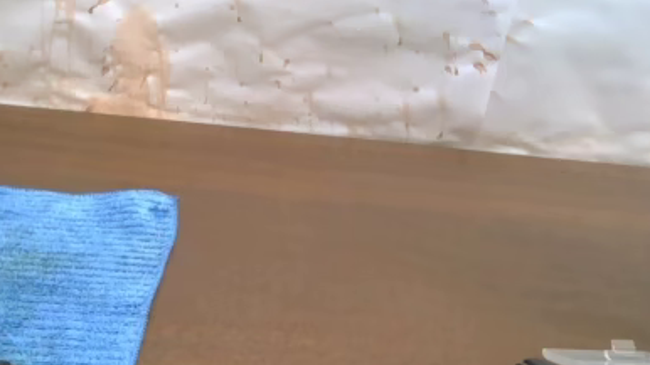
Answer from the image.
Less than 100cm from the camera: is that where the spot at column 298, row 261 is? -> yes
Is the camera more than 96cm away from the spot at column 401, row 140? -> no
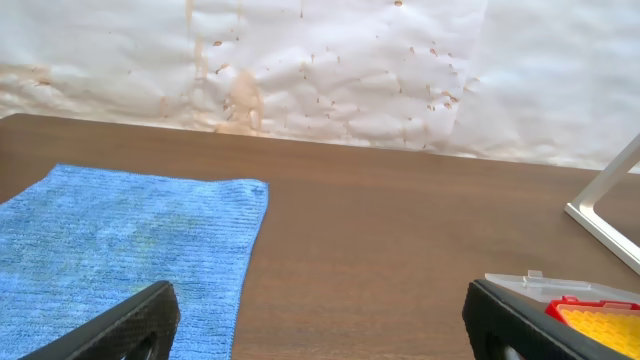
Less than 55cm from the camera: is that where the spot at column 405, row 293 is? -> yes
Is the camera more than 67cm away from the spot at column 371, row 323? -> no
